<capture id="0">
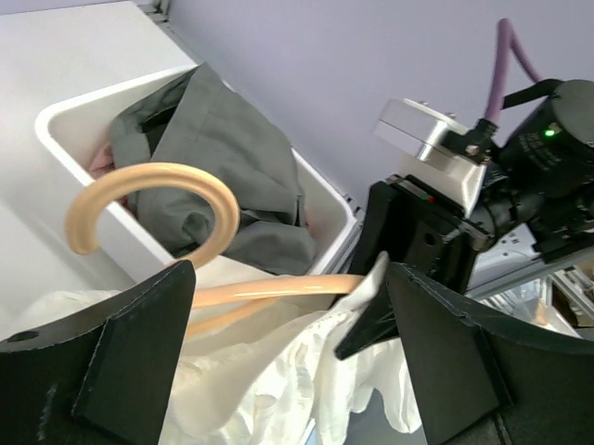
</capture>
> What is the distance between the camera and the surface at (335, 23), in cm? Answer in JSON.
{"value_cm": 70.9}
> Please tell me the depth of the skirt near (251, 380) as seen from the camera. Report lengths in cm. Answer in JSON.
{"value_cm": 21.6}
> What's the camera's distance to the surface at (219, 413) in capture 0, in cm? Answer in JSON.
{"value_cm": 20.9}
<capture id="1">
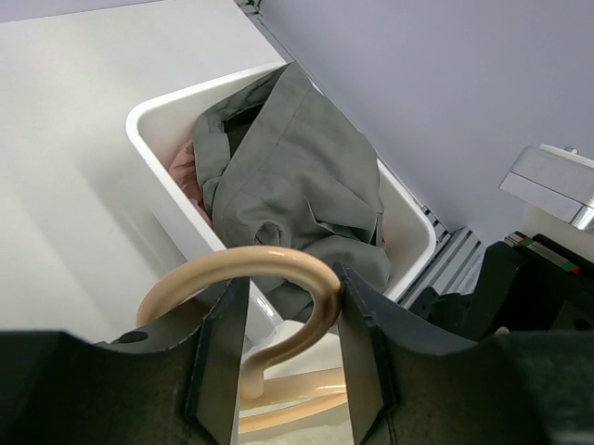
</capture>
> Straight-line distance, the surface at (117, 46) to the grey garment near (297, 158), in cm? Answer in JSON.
{"value_cm": 42.3}
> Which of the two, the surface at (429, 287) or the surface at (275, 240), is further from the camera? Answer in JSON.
{"value": "surface at (429, 287)"}
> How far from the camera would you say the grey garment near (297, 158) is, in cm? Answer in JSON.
{"value_cm": 43.5}
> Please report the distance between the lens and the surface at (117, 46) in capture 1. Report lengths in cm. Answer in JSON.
{"value_cm": 61.3}
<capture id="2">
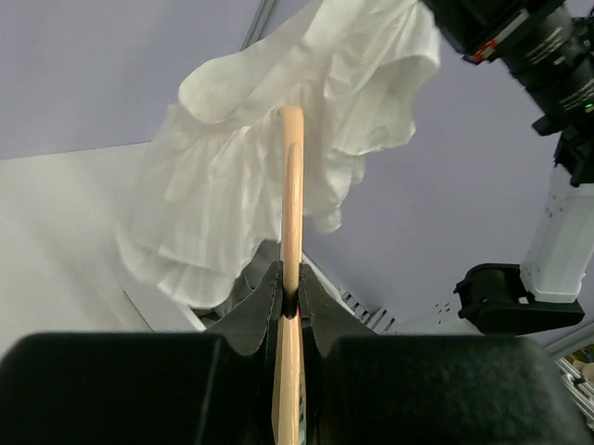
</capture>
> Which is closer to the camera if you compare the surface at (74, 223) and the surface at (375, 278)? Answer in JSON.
{"value": "surface at (74, 223)"}
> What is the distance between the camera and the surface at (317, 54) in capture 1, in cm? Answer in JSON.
{"value_cm": 83.6}
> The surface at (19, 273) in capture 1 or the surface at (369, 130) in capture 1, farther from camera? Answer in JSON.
{"value": "surface at (369, 130) in capture 1"}
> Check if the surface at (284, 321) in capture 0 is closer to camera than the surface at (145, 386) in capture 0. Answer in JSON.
{"value": false}
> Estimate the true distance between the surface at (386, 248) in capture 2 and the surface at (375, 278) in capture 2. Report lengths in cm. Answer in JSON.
{"value_cm": 9.6}
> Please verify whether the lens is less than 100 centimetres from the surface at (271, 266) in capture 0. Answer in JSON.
{"value": true}
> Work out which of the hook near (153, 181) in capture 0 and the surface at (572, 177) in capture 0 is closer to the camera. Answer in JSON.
{"value": "hook near (153, 181) in capture 0"}
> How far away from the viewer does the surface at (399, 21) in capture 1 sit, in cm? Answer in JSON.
{"value_cm": 68.3}
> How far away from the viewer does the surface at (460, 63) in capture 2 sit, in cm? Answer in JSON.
{"value_cm": 72.6}
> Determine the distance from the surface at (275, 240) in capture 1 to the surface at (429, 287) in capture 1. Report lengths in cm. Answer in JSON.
{"value_cm": 39.0}
